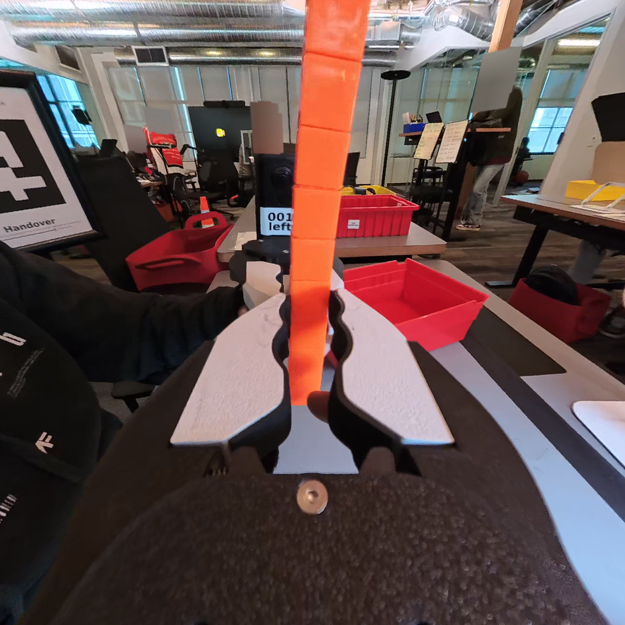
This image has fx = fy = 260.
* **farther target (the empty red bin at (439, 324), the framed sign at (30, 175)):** the framed sign
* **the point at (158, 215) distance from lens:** 114.7 centimeters
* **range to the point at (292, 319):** 13.7 centimeters
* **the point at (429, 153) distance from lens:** 264.1 centimeters
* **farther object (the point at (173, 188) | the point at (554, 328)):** the point at (173, 188)
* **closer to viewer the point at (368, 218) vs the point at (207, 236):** the point at (368, 218)
